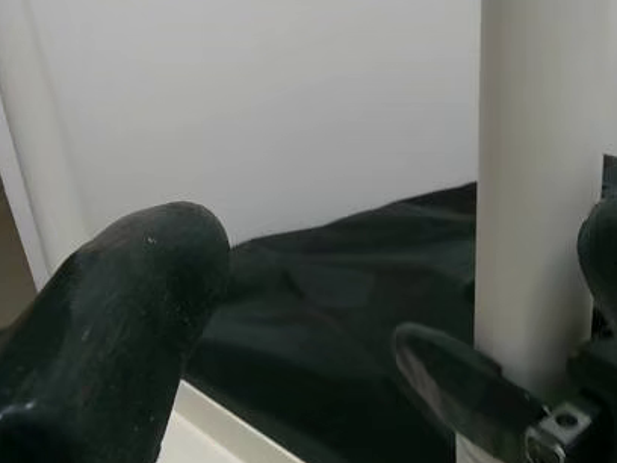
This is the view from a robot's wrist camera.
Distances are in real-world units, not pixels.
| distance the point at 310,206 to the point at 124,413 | 22.1 inches. |
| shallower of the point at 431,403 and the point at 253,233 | The point at 431,403. |
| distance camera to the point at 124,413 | 2.6 inches. |
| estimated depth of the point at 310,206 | 24.7 inches. |
